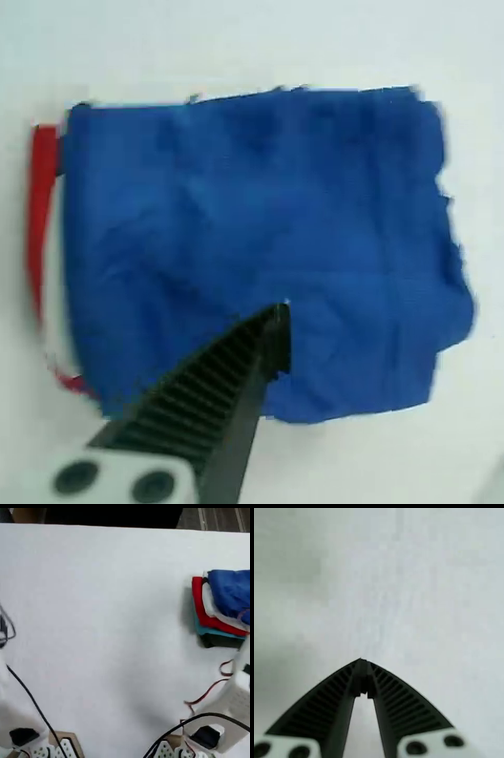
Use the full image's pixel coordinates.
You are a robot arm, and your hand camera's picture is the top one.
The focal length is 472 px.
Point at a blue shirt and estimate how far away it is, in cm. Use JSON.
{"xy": [254, 242], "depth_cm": 23.0}
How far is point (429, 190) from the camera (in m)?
0.246
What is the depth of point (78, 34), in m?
0.277
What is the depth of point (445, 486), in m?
0.288
